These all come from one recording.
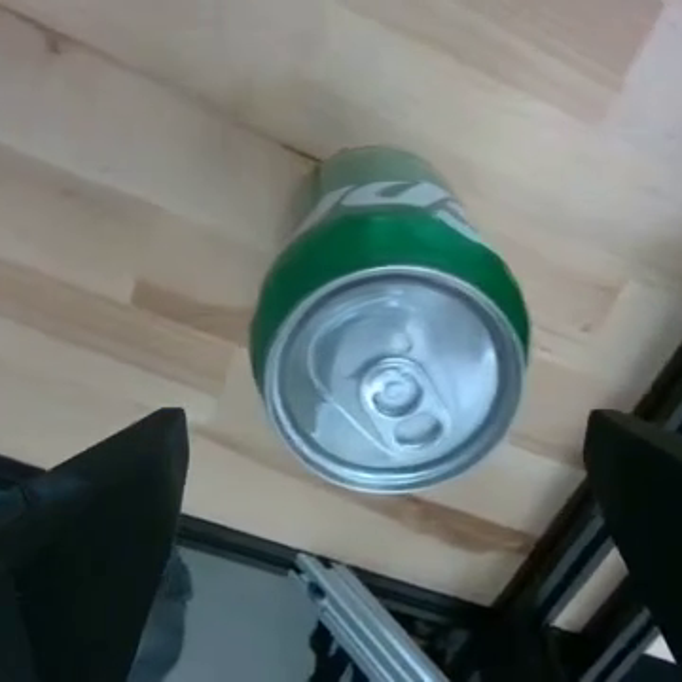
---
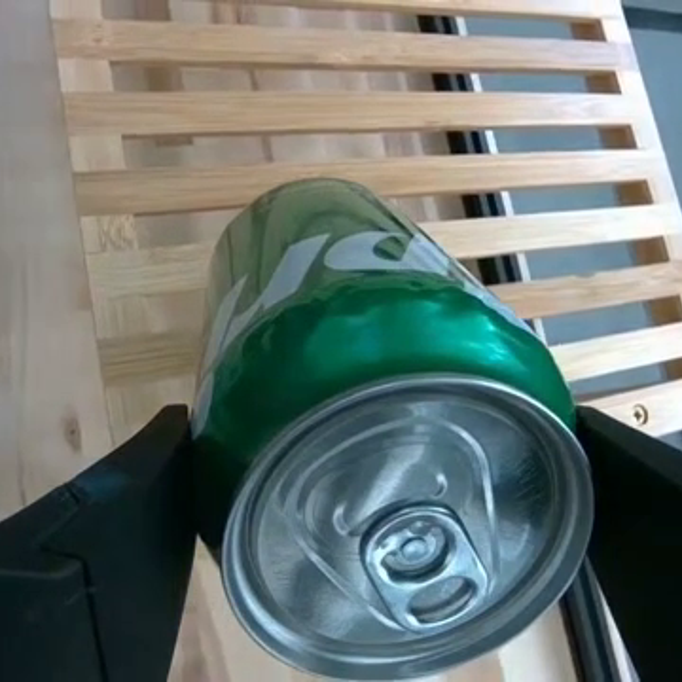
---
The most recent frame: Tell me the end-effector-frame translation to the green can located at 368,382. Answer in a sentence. 0.8 cm left, 2.4 cm up and 2.6 cm back to get there.
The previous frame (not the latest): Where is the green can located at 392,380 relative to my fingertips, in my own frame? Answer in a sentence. 0.1 cm left, 0.2 cm up and 2.0 cm forward to get there.
